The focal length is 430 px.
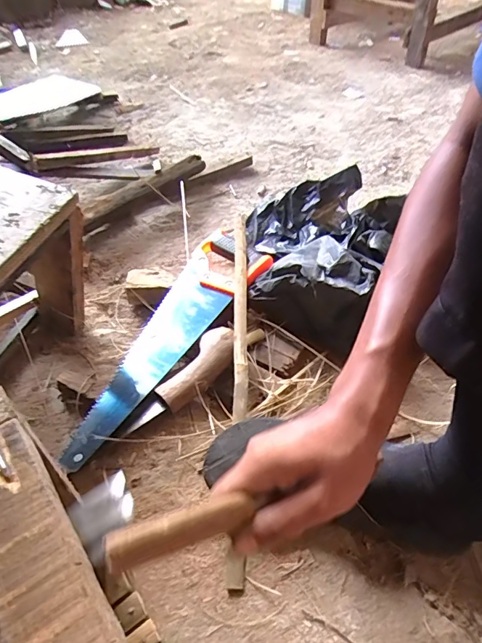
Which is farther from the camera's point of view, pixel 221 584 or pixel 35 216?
pixel 35 216

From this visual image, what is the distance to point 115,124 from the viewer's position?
1.201m

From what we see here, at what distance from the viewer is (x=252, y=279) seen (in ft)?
2.084

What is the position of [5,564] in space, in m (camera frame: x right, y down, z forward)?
(-0.084, 0.086, 0.154)

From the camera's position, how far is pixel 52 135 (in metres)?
1.077

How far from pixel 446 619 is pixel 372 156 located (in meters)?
0.955

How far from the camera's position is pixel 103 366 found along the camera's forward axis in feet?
1.815

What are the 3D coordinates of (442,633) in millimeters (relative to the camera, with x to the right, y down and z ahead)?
(168, 261, 361)

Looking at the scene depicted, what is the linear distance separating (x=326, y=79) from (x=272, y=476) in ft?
4.803

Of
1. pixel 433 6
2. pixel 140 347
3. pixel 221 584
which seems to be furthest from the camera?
pixel 433 6

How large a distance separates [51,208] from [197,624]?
0.412 metres

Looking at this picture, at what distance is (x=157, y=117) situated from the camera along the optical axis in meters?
1.247

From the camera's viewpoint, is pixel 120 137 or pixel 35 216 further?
pixel 120 137

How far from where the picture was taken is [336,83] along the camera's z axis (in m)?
1.390

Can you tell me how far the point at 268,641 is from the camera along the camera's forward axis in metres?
0.352

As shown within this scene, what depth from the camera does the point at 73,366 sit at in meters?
0.547

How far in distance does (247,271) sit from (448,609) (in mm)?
457

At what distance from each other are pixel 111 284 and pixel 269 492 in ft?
1.690

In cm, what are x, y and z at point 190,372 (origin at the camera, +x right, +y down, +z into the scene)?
(-6.0, 6.1, 51.5)

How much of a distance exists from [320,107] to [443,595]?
1.222 m

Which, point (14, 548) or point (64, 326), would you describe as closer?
point (14, 548)

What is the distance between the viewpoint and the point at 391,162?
1024 millimetres

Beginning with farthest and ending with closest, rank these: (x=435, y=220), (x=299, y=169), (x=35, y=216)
1. (x=299, y=169)
2. (x=35, y=216)
3. (x=435, y=220)
